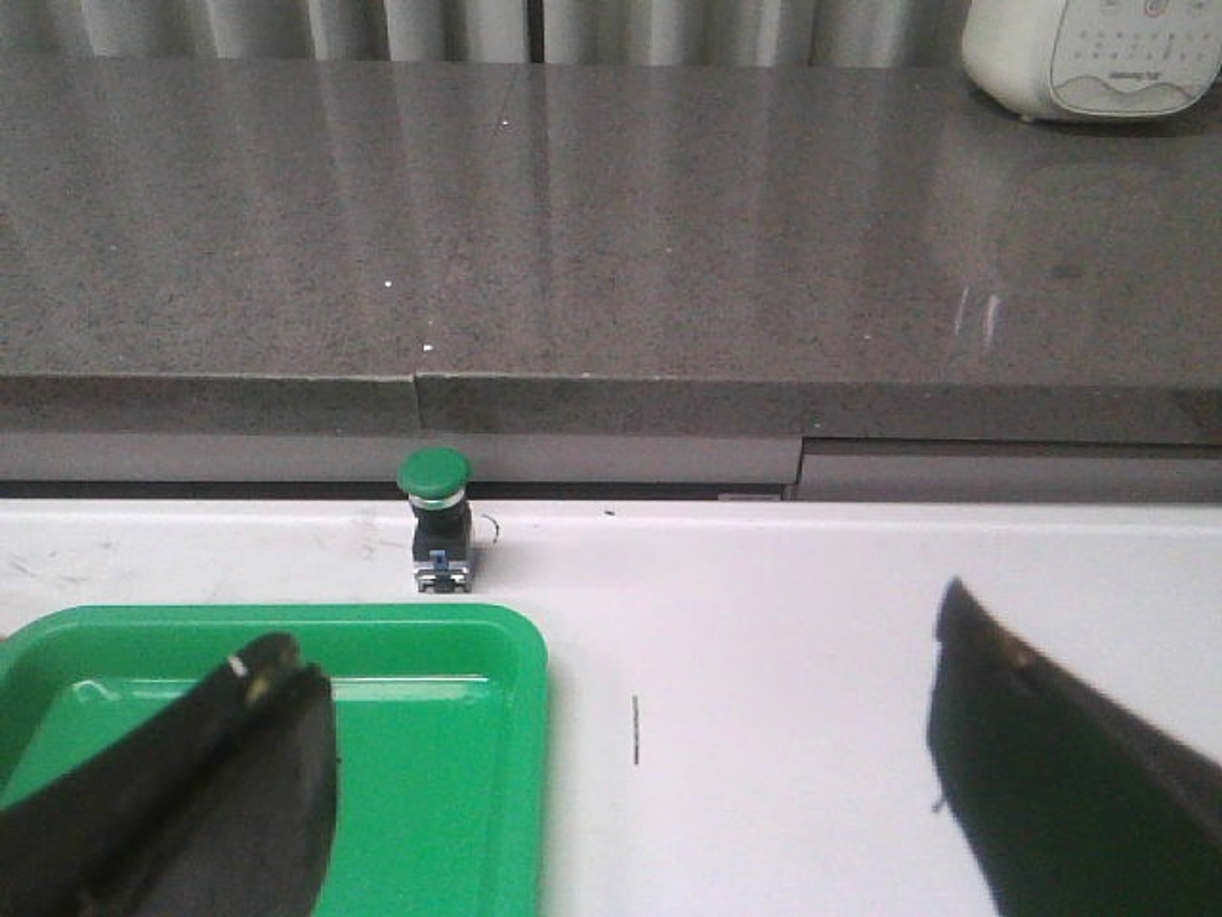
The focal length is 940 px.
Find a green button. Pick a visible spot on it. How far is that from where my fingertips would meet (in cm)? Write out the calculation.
Where the fingertips would meet: at (629, 694), depth: about 11.7 cm
Green button: at (434, 472), depth: about 48.9 cm
Forward = object depth - fingertip depth = 48.9 - 11.7 = 37.2 cm
Right of the fingertips: about -9.2 cm
Down from the fingertips: about -1.3 cm
Distance = sqrt(forward^2 + right^2 + down^2) = sqrt(37.2^2 + (-9.2)^2 + (-1.3)^2) = 38.3 cm
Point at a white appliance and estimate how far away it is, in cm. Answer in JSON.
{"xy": [1054, 58], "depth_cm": 81.7}
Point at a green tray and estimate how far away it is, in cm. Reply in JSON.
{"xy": [440, 682], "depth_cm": 46.9}
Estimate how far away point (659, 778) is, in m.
0.428
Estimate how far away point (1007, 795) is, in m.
0.097
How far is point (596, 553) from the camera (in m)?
0.548
